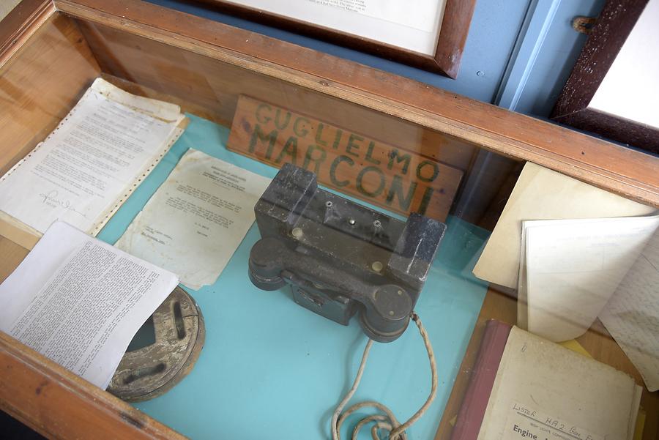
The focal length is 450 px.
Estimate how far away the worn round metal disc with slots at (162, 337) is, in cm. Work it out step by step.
Opposite edges: (196, 301), (122, 400)
Actual size ~ 25.4 cm
Size in the image = sqrt((196 - 122)**2 + (400 - 301)**2) = 124 px
Depth = focal length * actual size / size in the image = 450 * 25.4 / 124 = 92.2 cm
